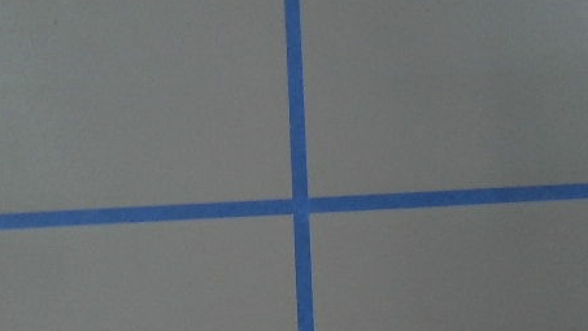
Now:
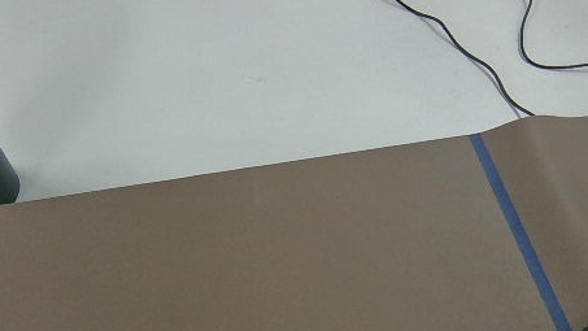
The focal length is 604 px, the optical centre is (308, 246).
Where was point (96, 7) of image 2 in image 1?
out of view
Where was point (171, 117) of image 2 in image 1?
out of view
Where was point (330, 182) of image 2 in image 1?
out of view
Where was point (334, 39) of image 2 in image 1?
out of view
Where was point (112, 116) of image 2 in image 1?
out of view
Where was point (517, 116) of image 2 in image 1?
out of view
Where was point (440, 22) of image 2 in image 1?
out of view
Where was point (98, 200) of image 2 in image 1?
out of view
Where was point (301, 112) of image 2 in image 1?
out of view
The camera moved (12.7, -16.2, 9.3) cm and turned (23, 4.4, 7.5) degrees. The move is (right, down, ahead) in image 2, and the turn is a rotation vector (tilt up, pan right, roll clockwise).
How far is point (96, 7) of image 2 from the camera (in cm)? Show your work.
In image 1: out of view, so can't triangulate
Depth by eye ~ 71.8 cm
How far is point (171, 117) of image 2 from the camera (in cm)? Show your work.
In image 1: out of view, so can't triangulate
Depth by eye ~ 63.6 cm
